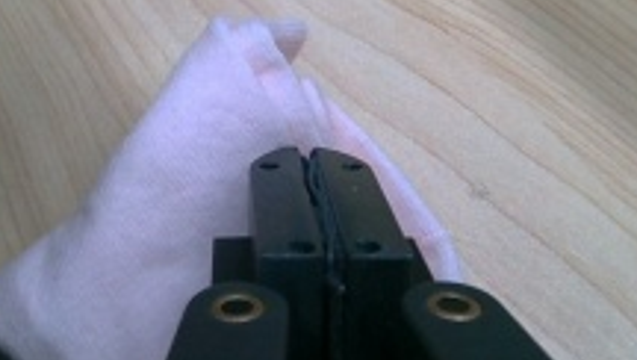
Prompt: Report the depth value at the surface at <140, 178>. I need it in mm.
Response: 89

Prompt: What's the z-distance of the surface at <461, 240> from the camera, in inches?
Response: 5

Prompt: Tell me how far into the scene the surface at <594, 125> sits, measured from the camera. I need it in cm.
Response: 15

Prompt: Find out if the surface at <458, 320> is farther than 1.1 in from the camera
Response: Yes.

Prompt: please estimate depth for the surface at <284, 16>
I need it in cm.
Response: 16

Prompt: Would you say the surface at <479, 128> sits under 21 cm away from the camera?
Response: Yes.

